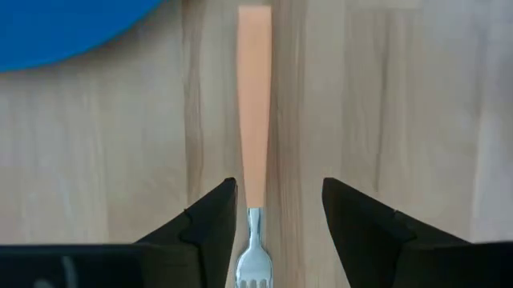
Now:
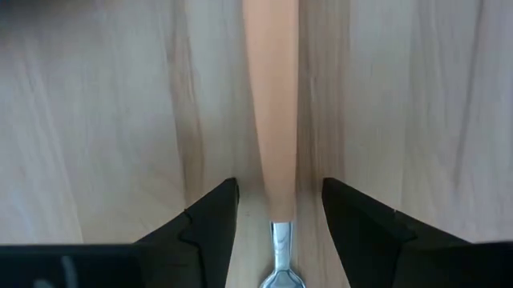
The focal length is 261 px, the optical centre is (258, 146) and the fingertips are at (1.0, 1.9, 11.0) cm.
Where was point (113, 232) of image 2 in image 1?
[131, 217]
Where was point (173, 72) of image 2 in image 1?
[187, 103]
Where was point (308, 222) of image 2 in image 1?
[273, 208]
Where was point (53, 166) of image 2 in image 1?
[95, 165]
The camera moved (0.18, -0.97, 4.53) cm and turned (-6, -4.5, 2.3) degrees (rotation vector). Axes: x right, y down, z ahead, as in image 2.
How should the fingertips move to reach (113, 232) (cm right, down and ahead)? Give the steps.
Match in image 1: (131, 217)
Lens distortion: small
Without the rotation = (131, 217) rotated by (6, 4.5, -2.3) degrees = (160, 191)
Disparity in x = 160 - 113 = 47 px
Pixels from centre = 160 - 258 = -98 px
Depth = (focal length · move right - pixels from centre · move ahead) / disparity = (261 · 0.18 - (-98) · 4.53) / 47 = (46.98 - (-443.94)) / 47 = 490.92 / 47 = 10.4 cm
Right of the camera = (x - centre x) · depth / focal length = (113 - 258) · 10.4 / 261 = -5.8 cm
Down from the camera = (y - centre y) · depth / focal length = (232 - 146) · 10.4 / 261 = 3.4 cm
From the fingertips = (right, down, depth) - fingertips = (-5.8, 3.4, 10.4) - (1.0, 1.9, 11.0) = (-6.8, 1.5, -0.6) cm
Between the fingers? no
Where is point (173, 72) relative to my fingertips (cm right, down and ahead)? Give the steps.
Match in image 1: (187, 103)
Lens distortion: small
Without the rotation = (187, 103) rotated by (6, 4.5, -2.3) degrees = (205, 78)
Disparity in x = 205 - 173 = 32 px
Pixels from centre = 205 - 258 = -53 px
Depth = (focal length · move right - pixels from centre · move ahead) / disparity = (261 · 0.18 - (-53) · 4.53) / 32 = (46.98 - (-240.09)) / 32 = 287.07 / 32 = 9.0 cm
Right of the camera = (x - centre x) · depth / focal length = (173 - 258) · 9.0 / 261 = -2.9 cm
Down from the camera = (y - centre y) · depth / focal length = (72 - 146) · 9.0 / 261 = -2.6 cm
From the fingertips = (right, down, depth) - fingertips = (-2.9, -2.6, 9.0) - (1.0, 1.9, 11.0) = (-3.9, -4.5, -2.0) cm
Between the fingers? no
